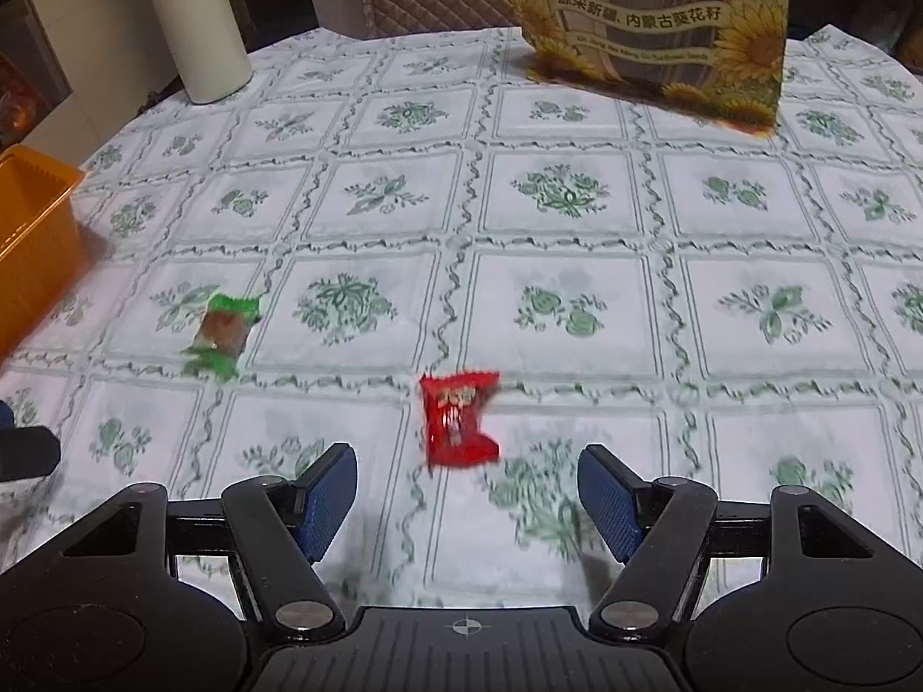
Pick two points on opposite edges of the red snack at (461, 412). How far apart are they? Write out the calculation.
Physical size ~ 3.6 cm
Endpoints: (458, 373), (466, 466)
Size in the image = sqrt((466 - 458)**2 + (466 - 373)**2) = 93 px
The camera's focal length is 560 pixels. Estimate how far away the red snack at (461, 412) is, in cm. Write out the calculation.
Distance from the camera = focal length * physical size / size in the image = 560 * 3.6 / 93 = 21.7 cm
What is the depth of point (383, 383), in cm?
22.9
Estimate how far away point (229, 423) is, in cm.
22.6
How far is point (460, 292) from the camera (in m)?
0.255
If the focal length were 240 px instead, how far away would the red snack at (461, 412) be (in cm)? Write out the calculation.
Distance from the camera = focal length * physical size / size in the image = 240 * 3.6 / 93 = 9.3 cm
